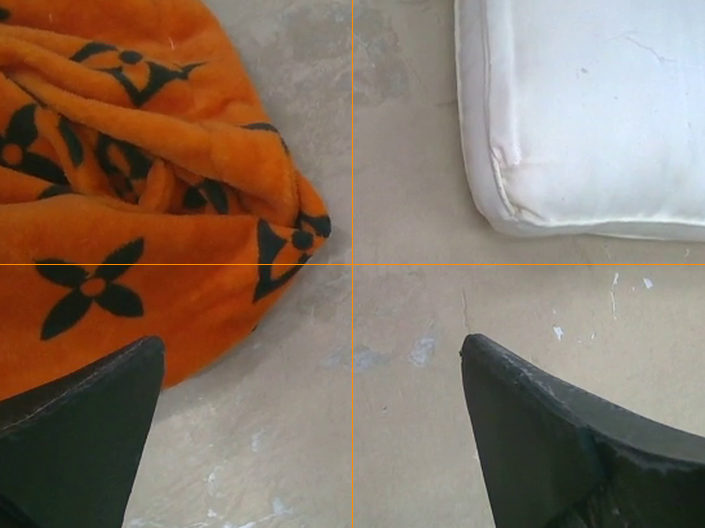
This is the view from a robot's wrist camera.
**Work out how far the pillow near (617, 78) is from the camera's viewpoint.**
Approx. 25.3cm

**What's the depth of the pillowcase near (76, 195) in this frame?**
Approx. 21.4cm

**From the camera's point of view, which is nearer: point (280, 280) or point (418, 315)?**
Point (280, 280)

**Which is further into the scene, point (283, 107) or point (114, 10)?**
Point (283, 107)

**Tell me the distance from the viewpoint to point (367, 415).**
Approx. 29.1cm

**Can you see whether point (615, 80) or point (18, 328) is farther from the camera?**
Point (615, 80)

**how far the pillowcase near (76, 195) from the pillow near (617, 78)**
Approx. 26.4cm

